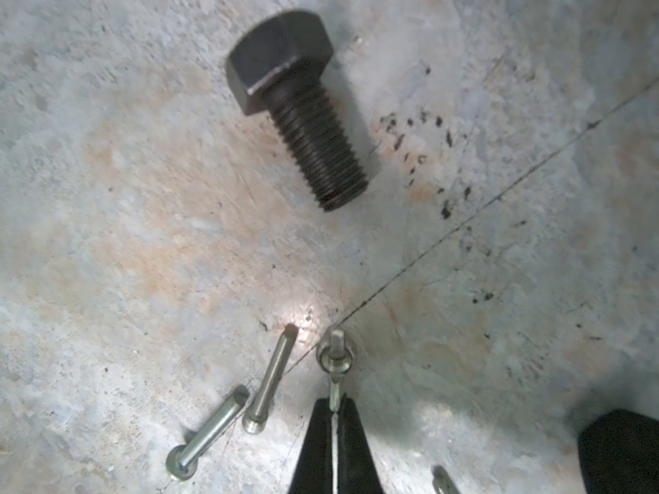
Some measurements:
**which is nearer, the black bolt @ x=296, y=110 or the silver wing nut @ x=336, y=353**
It looks like the black bolt is nearer.

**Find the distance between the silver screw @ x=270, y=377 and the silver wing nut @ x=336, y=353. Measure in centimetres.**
Looks like 2.5 cm.

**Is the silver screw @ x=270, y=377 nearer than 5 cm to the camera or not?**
no

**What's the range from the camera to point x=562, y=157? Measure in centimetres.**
Roughly 7.6 cm.

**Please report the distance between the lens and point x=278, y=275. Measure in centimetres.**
Looks like 9.5 cm.

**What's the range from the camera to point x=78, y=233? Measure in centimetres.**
Looks like 10.6 cm.

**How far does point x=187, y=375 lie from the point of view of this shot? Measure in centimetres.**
Maybe 10.9 cm.

